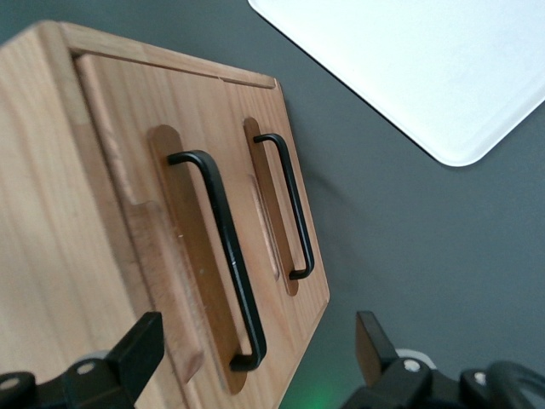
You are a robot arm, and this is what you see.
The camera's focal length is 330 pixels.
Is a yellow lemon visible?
no
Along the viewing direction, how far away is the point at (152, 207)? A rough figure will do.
0.21 metres
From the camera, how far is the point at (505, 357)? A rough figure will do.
0.44 metres
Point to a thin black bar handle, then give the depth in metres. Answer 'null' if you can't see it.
(232, 256), 0.22 metres
